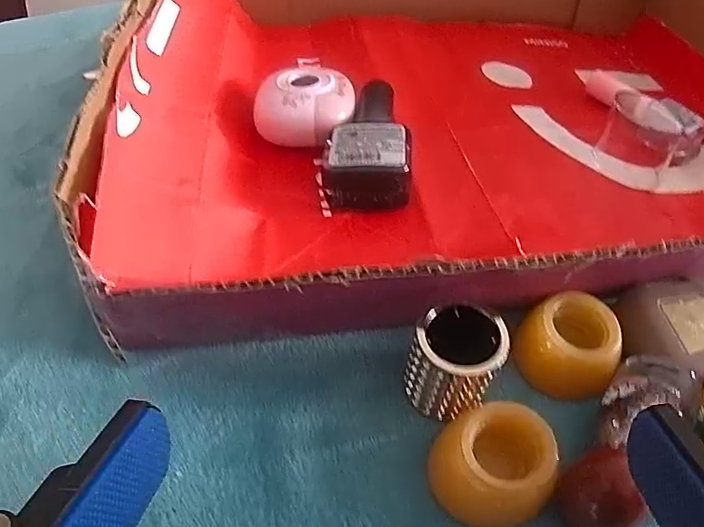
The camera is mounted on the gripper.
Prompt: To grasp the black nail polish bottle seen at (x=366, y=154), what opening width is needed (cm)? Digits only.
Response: 3.3

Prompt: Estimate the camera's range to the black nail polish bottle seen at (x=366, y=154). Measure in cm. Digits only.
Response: 21.2

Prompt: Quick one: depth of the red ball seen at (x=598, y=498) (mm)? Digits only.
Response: 129

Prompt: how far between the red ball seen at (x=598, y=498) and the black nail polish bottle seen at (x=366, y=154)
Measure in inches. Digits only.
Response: 5.7

